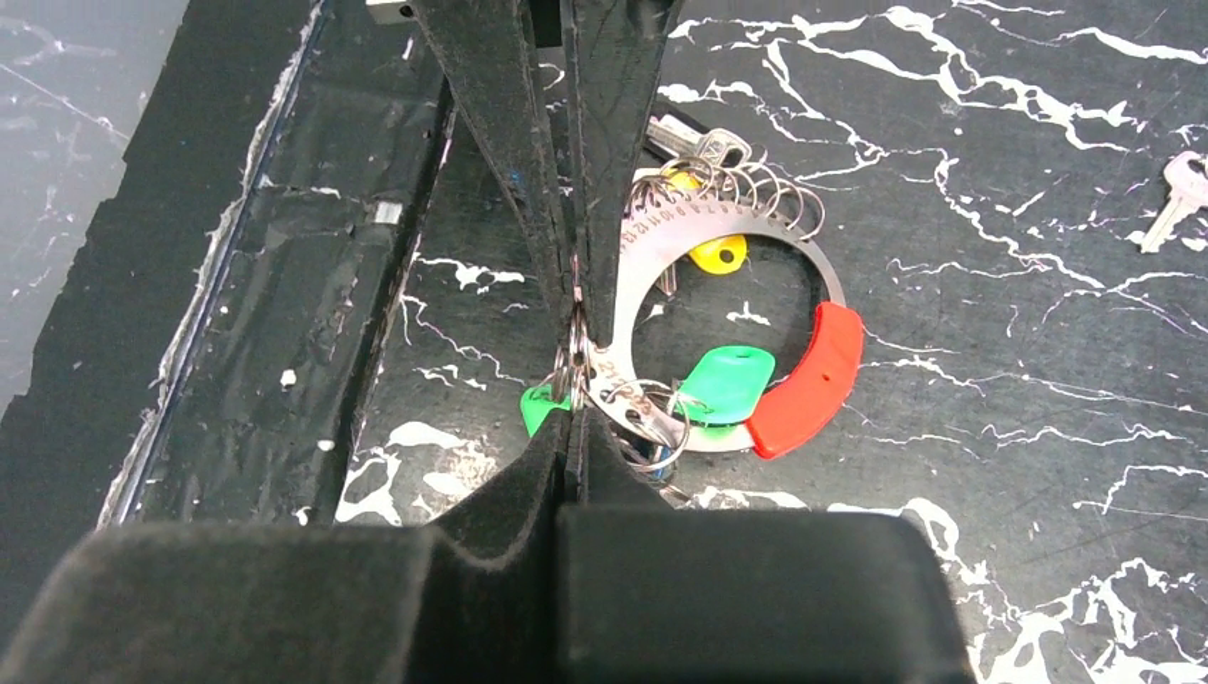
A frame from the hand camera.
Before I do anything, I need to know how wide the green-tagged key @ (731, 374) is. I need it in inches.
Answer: 0.9 inches
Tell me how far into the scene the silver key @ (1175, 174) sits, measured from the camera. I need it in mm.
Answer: 251 millimeters
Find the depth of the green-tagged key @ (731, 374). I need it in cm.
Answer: 17.6 centimeters
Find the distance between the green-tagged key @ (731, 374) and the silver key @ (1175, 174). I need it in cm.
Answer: 22.7 centimeters
